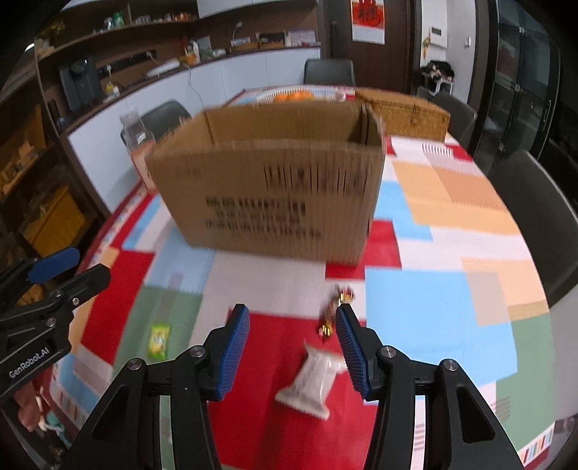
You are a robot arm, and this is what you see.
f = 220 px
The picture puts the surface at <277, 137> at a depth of 11.3 inches.
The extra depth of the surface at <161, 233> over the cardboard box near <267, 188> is 5.5 inches.
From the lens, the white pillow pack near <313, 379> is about 6.6 inches away.
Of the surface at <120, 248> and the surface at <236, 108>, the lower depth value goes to the surface at <236, 108>.
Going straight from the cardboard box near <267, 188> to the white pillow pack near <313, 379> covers 6.7 inches.
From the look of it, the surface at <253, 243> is 10.2 inches from the camera.
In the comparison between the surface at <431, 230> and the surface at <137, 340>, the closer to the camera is the surface at <137, 340>.
